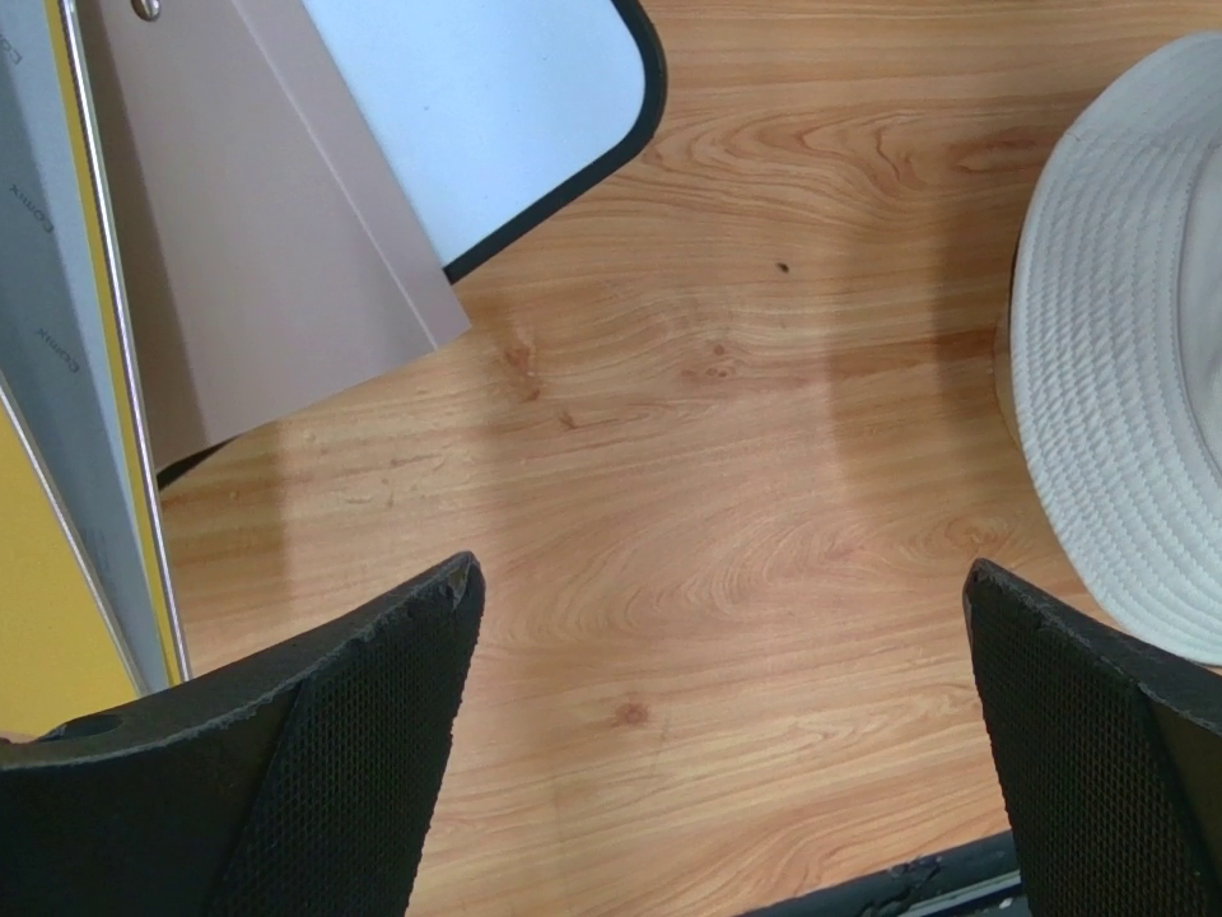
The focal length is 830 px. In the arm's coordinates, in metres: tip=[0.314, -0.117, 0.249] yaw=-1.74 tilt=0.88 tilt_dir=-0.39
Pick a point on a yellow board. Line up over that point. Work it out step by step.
Yellow board: at (4, 628)
Spot straight below the gripper: (592, 492)
Offset right in the image ≈ -0.181 m
Offset up in the image ≈ -0.032 m
Image right, in the arm's axes = (cos(yaw), sin(yaw)) = (cos(-1.74), sin(-1.74)) = (-0.168, -0.986)
Image up, in the arm's axes = (-sin(yaw), cos(yaw)) = (0.986, -0.168)
Move = offset right × image right + offset up × image up = -0.181 × (-0.168, -0.986) + (-0.032) × (0.986, -0.168) = (-0.001, 0.184) m
Goal = tip + move = (0.314, -0.117) + (-0.001, 0.184) = (0.313, 0.067) m
Distance to move = √((-0.001)² + 0.184²) = 0.184 m
Lined up before the move (within 0.02 m)? 0.184 ≥ 0.02, so no
